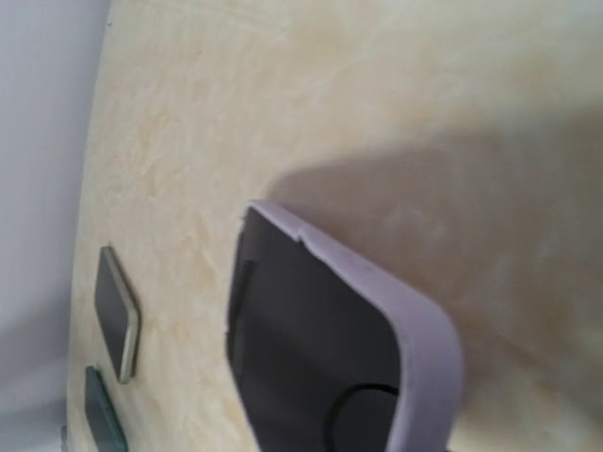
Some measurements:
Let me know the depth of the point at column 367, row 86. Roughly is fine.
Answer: 16 centimetres
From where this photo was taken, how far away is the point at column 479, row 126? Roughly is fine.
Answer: 12 centimetres
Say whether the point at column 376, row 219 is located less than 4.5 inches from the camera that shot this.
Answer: nope
